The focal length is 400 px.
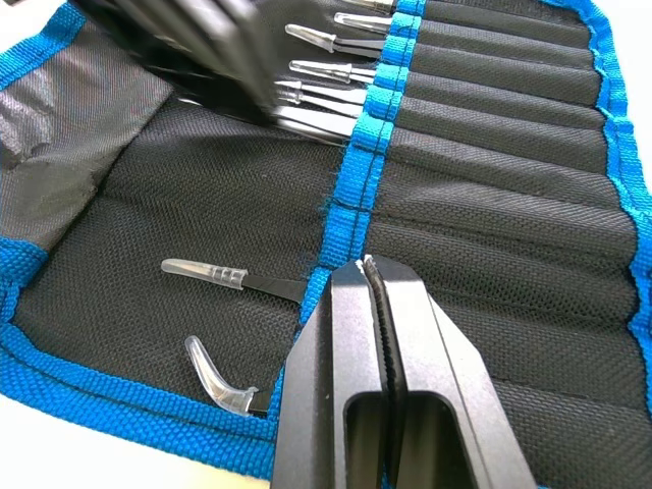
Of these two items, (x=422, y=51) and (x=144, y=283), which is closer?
(x=144, y=283)

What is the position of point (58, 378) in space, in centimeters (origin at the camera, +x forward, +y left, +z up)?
(9.8, 6.6, -3.4)

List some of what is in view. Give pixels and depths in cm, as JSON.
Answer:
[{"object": "tool roll", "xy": [480, 195], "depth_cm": 12.4}]

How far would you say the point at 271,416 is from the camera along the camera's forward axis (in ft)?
0.304

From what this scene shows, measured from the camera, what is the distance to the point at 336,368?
0.060m

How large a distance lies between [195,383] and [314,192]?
0.065 m

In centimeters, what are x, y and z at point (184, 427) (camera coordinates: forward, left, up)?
(9.2, 3.3, -4.3)

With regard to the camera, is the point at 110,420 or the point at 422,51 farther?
the point at 422,51

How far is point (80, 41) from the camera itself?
160mm

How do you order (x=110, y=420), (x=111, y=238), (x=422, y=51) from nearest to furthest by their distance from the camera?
(x=110, y=420) → (x=111, y=238) → (x=422, y=51)

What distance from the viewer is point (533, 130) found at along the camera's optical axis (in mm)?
146

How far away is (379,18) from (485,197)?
10.7 centimetres

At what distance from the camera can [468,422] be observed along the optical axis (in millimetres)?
55

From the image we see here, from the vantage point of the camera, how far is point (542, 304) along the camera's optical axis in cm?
10.9

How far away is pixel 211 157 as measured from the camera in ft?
0.443

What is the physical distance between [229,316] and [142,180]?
58 millimetres

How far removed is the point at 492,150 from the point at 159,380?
129 mm

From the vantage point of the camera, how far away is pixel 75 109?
0.147 metres
